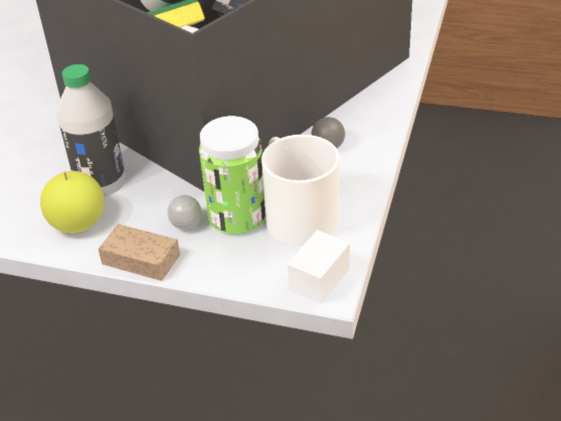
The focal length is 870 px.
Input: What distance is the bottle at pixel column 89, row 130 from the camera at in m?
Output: 0.995 m
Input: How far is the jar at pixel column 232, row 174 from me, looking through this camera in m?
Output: 0.934 m
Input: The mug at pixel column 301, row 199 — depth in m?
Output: 0.935 m
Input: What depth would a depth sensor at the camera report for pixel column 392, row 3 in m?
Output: 1.171 m
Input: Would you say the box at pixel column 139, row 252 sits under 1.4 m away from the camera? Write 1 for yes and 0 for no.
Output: 1
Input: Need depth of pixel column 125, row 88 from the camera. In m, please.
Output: 1.059 m
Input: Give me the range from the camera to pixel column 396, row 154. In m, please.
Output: 1.096 m
